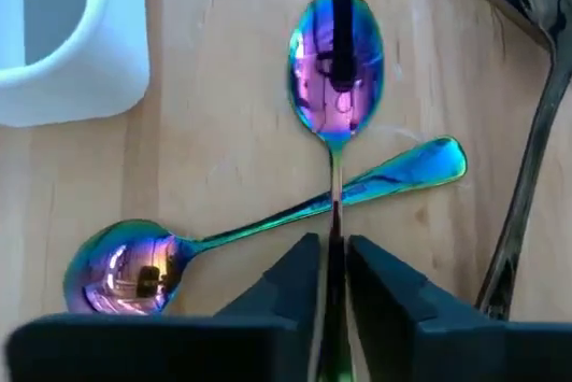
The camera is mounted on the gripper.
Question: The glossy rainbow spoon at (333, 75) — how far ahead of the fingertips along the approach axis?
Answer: About 0.021 m.

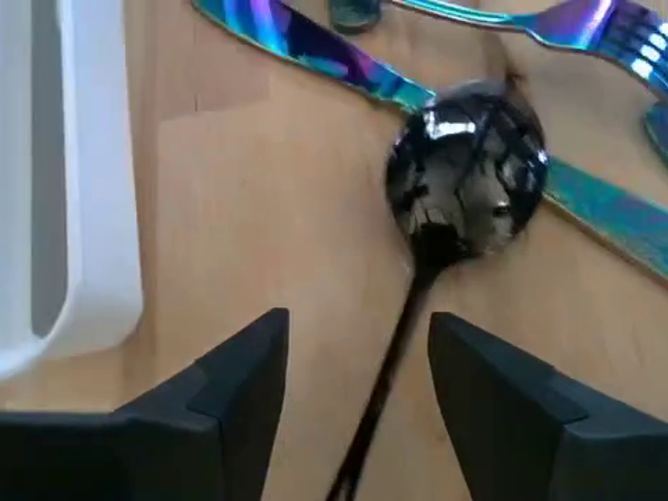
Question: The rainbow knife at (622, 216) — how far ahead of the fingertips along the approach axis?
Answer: About 0.031 m.

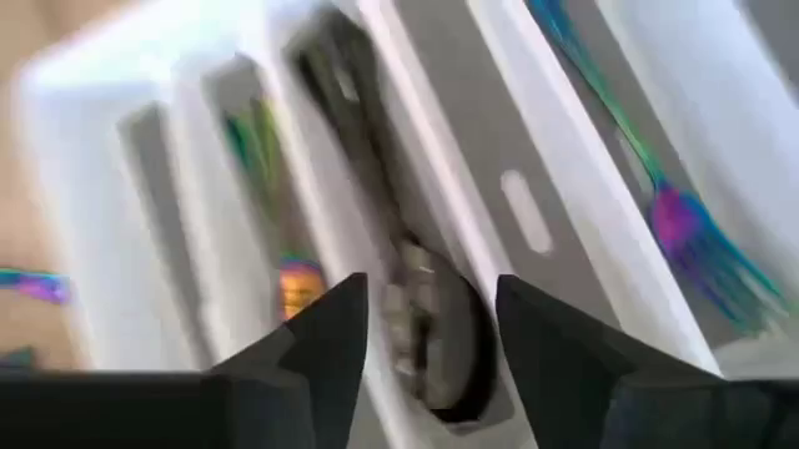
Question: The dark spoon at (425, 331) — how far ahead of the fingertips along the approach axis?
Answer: About 0.054 m.

